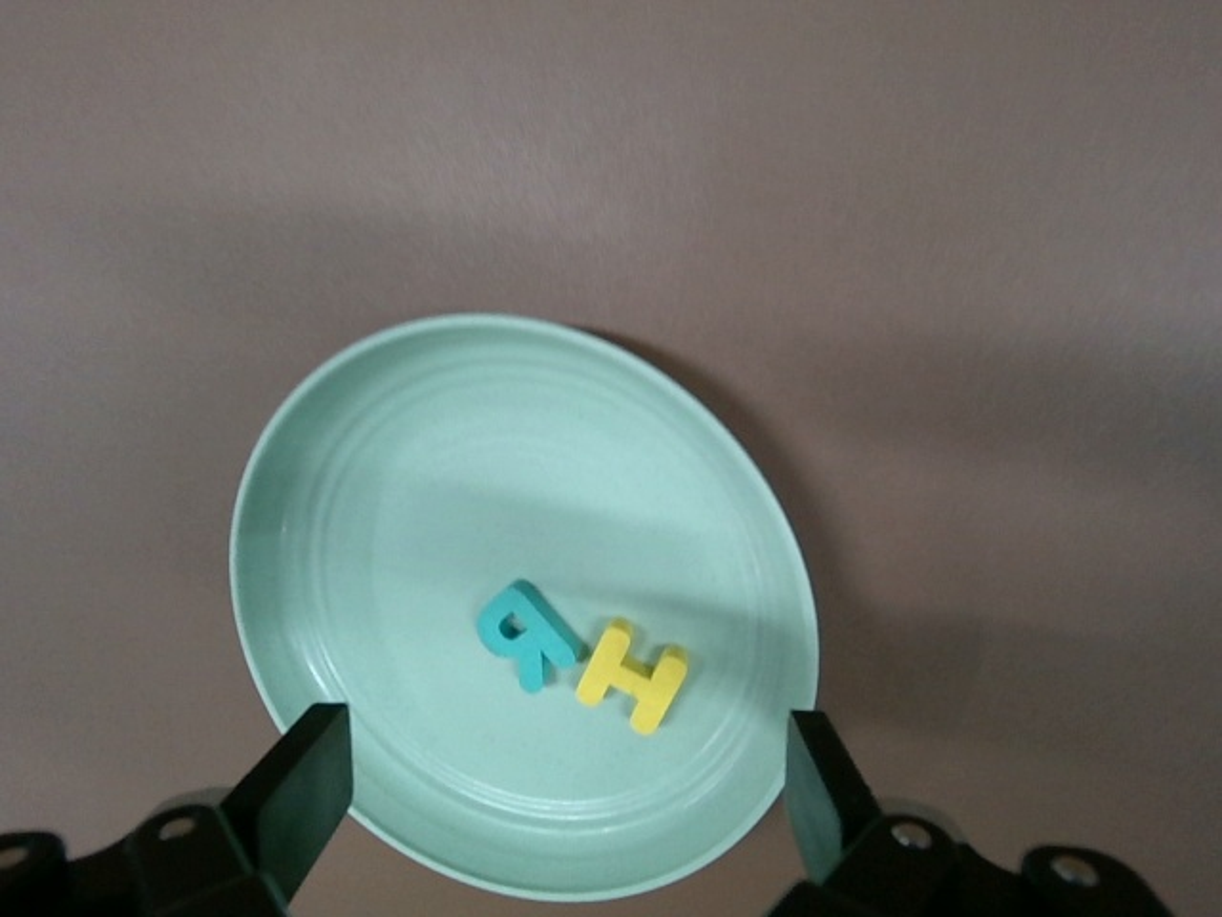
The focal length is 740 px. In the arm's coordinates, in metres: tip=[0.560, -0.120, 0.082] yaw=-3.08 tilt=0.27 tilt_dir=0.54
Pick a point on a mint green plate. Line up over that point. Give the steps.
Mint green plate: pixel (442, 440)
Where the gripper would land: (646, 603)
Error right in the image ≈ -0.070 m
Error up in the image ≈ 0.052 m
Image right, in the arm's axes = (cos(yaw), sin(yaw)) = (cos(-3.08), sin(-3.08)) = (-0.998, -0.062)
Image up, in the arm's axes = (-sin(yaw), cos(yaw)) = (0.062, -0.998)
Move = error right × image right + error up × image up = -0.070 × (-0.998, -0.062) + 0.052 × (0.062, -0.998) = (0.073, -0.048) m
Target = tip + move = (0.560, -0.120) + (0.073, -0.048) = (0.633, -0.168) m
Distance to move = √(0.073² + (-0.048)²) = 0.087 m
Lined up before the move (within 0.02 m)? 0.087 ≥ 0.02, so no
